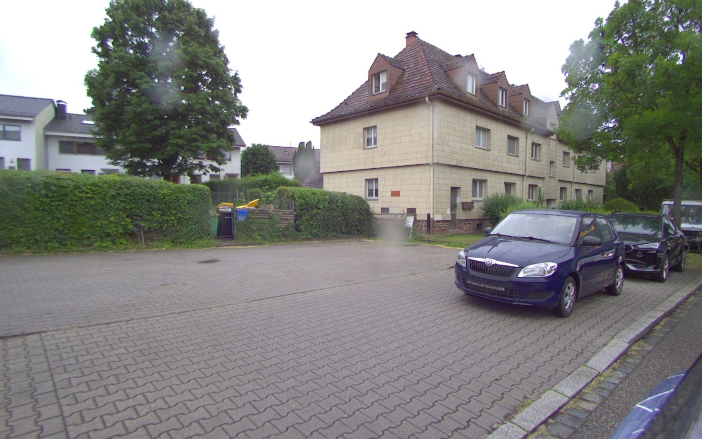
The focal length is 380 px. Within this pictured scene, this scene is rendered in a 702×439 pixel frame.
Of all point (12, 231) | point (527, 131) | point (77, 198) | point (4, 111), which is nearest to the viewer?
point (12, 231)

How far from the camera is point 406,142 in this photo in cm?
1848

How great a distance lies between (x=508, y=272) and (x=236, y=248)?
9089mm

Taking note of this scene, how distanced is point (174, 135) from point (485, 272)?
984 inches

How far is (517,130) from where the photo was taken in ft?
75.1

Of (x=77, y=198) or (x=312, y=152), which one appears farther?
(x=312, y=152)

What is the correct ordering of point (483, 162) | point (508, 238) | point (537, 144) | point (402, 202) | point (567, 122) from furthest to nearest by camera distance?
1. point (537, 144)
2. point (483, 162)
3. point (402, 202)
4. point (567, 122)
5. point (508, 238)

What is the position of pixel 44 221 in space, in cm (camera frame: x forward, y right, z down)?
(980, -801, 6)

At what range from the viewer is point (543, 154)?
26.0 metres

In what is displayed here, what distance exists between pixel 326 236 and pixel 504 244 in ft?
36.5

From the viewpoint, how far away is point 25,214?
950 centimetres

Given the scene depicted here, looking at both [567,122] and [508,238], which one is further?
[567,122]

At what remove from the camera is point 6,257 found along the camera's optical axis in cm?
879

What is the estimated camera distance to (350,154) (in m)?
21.3

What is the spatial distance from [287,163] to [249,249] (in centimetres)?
4606

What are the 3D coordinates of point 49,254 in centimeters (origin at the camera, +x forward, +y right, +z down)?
(953, -764, 84)

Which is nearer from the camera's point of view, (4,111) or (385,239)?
(385,239)

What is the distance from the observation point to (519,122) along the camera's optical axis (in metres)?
23.0

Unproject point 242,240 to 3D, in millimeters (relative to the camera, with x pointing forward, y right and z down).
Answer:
(13383, -3826, 709)

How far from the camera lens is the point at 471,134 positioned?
1922cm

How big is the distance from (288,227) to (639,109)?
12.8 metres

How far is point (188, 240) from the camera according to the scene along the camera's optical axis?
12255 mm

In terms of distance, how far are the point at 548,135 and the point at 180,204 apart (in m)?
24.1
